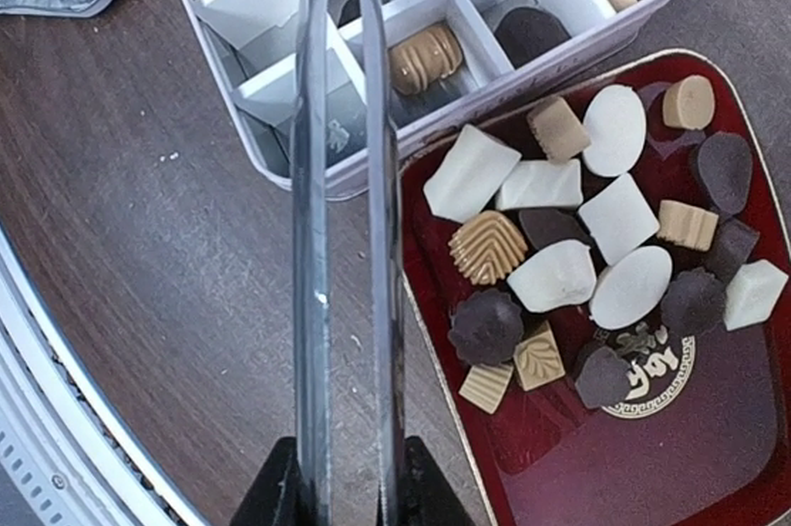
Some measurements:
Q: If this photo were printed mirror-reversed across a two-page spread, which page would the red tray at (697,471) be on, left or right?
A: left
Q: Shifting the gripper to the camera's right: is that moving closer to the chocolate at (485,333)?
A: yes
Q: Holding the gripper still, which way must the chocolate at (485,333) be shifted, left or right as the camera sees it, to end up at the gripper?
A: left
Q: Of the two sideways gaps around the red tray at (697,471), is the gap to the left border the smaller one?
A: no
